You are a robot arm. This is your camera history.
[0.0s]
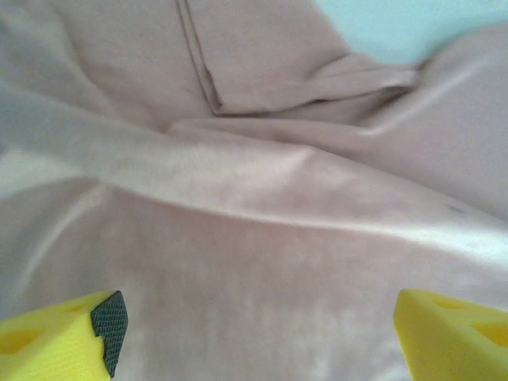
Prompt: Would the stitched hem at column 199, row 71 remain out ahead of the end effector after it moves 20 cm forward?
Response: Nope.

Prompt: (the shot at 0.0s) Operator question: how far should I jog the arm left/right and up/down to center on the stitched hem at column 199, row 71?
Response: The horizontal and vertical correction to target the stitched hem at column 199, row 71 is 2.9 cm to the left and 5.8 cm up.

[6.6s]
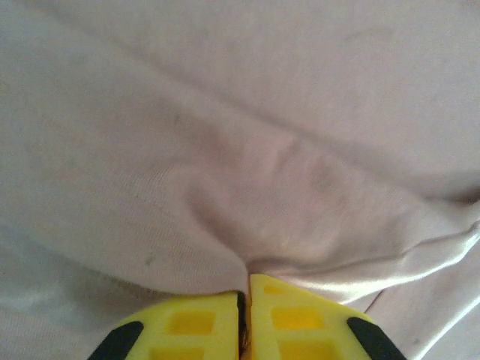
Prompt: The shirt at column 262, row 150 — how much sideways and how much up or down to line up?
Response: Depth aside, aligning with the shirt at column 262, row 150 needs a move of 0.6 cm to the right and 3.5 cm up.

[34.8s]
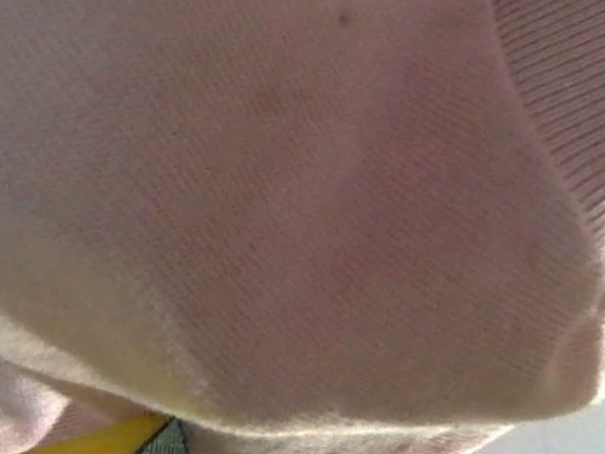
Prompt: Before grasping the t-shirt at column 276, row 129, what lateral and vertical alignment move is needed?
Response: To face the t-shirt at column 276, row 129 head-on, the hand should translate 2.0 cm to the left and 3.7 cm up.

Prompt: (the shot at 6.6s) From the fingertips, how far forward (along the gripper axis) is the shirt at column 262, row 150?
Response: The forward offset of the shirt at column 262, row 150 from the gripper's fingertips along the gripper's axis is 3.3 cm.

